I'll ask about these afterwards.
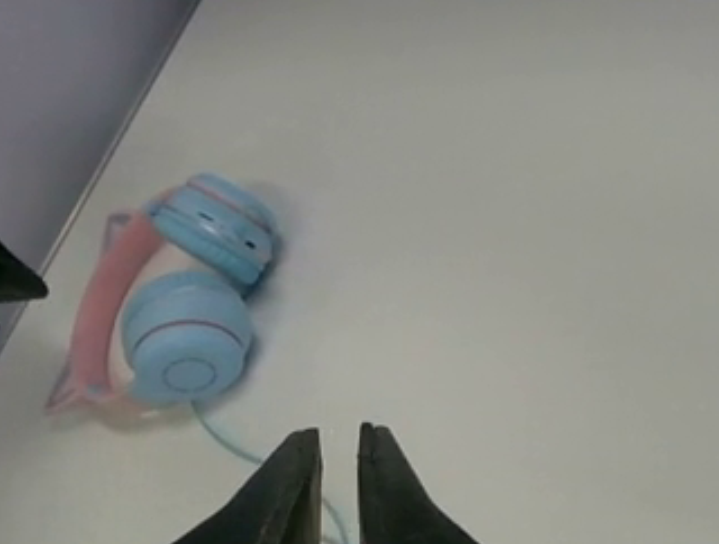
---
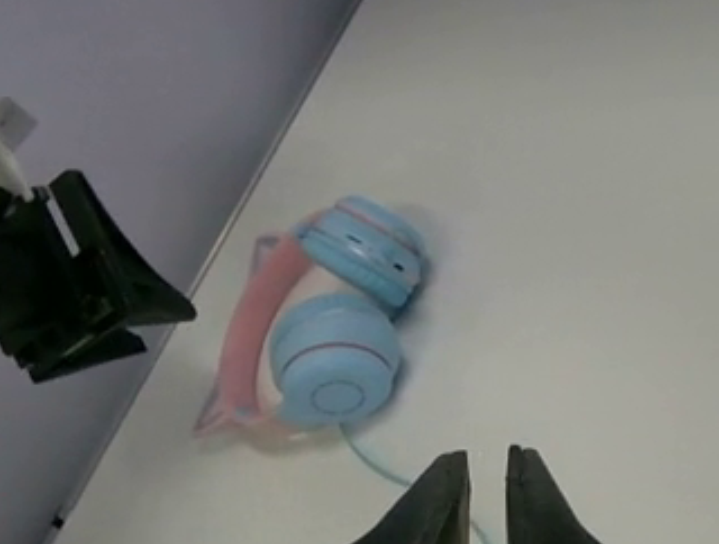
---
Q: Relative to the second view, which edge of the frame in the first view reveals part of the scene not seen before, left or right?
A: right
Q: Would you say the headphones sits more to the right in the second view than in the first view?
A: yes
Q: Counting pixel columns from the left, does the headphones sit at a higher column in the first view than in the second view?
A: no
